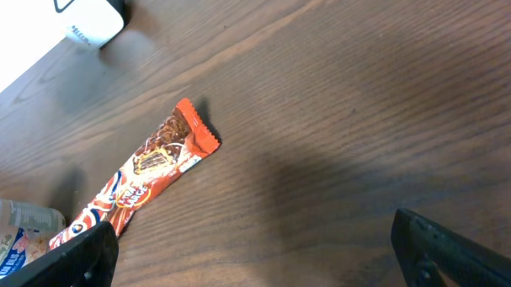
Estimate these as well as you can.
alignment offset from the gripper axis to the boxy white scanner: 218 mm left and 81 mm up
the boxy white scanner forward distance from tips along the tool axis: 341 mm
